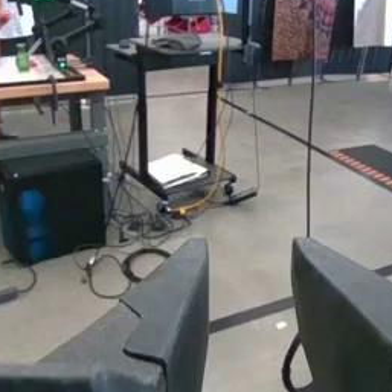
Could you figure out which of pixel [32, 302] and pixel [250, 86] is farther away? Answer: I'd go with pixel [250, 86].
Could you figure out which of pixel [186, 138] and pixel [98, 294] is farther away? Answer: I'd go with pixel [186, 138].
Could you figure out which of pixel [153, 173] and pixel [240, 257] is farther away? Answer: I'd go with pixel [153, 173].
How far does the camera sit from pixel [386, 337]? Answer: About 0.07 m from the camera.
